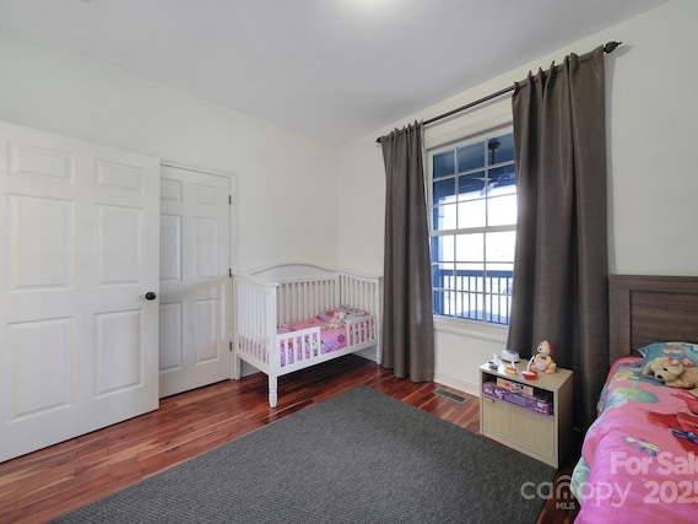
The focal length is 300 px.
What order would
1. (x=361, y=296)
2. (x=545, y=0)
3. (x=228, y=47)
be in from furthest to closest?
(x=361, y=296) → (x=228, y=47) → (x=545, y=0)

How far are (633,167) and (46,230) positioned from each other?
11.4ft

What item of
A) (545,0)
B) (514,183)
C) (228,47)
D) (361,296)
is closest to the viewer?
(545,0)

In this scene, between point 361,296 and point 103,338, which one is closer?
point 103,338

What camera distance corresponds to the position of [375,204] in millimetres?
3203

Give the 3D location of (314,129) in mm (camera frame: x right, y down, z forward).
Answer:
(-373, -1413, 3167)

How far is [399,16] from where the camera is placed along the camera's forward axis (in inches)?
67.2

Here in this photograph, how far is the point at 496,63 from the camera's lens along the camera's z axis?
2133 millimetres

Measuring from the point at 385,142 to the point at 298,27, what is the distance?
4.53 ft

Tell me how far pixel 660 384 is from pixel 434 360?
5.02ft

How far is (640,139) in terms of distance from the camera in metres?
1.72

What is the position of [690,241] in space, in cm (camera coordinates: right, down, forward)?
(179, -11, 160)

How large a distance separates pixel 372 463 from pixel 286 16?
2.54m

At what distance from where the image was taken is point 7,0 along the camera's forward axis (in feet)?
5.12

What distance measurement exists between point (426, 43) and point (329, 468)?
2594mm

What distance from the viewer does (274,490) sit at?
1.42 meters

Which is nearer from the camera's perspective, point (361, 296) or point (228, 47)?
point (228, 47)

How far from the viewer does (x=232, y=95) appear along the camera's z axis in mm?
2506

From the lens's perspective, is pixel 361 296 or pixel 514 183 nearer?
pixel 514 183

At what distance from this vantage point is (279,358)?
2.25 metres

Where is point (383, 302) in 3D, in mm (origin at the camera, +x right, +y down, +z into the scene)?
(342, 411, 3012)

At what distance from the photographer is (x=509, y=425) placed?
175 cm

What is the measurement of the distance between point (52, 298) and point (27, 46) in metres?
1.59
